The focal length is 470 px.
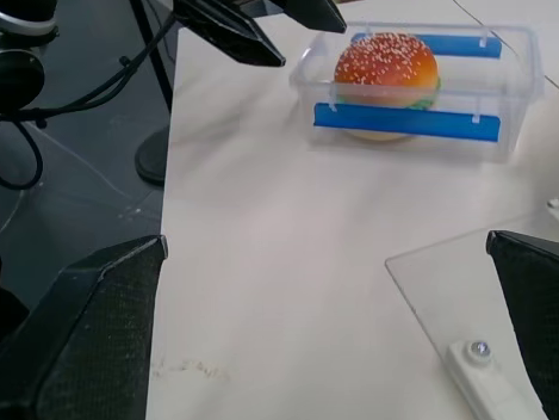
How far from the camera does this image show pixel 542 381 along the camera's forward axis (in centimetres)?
7.9

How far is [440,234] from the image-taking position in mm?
324

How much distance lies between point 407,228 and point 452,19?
0.381 metres

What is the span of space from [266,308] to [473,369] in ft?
0.419

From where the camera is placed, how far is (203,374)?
0.275 m

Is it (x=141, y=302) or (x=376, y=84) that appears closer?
(x=141, y=302)

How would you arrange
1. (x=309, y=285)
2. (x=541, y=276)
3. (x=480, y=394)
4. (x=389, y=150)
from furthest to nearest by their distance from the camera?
(x=389, y=150) → (x=309, y=285) → (x=480, y=394) → (x=541, y=276)

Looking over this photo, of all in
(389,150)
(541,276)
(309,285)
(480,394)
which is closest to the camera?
(541,276)

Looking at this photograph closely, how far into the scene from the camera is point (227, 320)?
30.1 centimetres

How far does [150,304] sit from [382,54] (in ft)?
1.110

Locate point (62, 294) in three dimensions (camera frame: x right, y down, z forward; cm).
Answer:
(-3.1, 1.2, 7.0)

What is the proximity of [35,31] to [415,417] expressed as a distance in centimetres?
36.4

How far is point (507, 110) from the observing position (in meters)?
0.337

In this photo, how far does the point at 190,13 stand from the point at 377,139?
0.580ft

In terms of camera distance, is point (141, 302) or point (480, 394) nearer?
point (141, 302)

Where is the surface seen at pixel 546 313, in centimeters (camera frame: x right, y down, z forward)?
(4.6, 1.8, 7.8)

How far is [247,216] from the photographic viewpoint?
1.209 feet

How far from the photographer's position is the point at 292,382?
0.861 ft

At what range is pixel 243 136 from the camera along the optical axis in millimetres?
450

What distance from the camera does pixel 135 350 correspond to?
84 mm

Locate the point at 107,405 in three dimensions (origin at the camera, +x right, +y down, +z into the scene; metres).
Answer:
(-0.026, 0.029, 0.072)

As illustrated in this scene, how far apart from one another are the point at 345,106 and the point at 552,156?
17.2 cm

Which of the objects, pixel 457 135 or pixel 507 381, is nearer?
pixel 507 381
